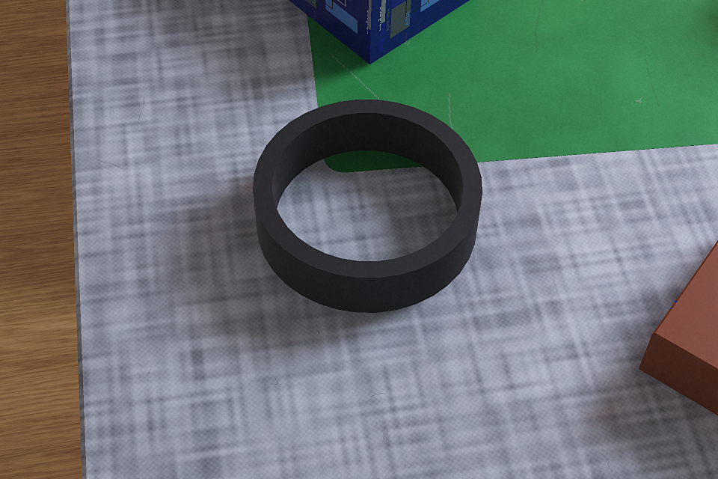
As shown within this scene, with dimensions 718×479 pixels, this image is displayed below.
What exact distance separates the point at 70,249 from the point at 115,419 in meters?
1.226

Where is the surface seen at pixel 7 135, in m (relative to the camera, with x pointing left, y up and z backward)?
(0.513, 0.151, -1.748)

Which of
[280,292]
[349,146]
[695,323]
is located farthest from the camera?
[349,146]

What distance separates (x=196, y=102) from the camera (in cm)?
53.4

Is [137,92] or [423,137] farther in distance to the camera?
[137,92]

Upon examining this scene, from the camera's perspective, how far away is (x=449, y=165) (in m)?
0.493

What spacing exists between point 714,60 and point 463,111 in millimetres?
122

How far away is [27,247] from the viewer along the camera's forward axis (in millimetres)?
1629

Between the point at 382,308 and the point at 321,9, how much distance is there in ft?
0.530

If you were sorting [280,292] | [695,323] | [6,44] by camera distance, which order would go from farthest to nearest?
[6,44] > [280,292] > [695,323]

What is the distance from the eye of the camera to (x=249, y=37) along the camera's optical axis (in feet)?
1.833

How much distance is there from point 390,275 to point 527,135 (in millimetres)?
113

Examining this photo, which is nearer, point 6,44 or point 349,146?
point 349,146

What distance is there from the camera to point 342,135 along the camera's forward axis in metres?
0.508

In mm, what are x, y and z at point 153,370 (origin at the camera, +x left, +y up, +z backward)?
(78, -50, -452)

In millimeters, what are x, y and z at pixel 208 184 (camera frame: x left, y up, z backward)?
(64, 23, -506)

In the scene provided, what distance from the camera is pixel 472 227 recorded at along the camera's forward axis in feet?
1.525

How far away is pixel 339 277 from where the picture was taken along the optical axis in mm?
451

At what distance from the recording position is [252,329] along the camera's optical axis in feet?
1.521

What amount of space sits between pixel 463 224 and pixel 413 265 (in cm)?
2.8

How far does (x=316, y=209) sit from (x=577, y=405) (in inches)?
5.31

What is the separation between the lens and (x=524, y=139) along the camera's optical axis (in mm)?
523
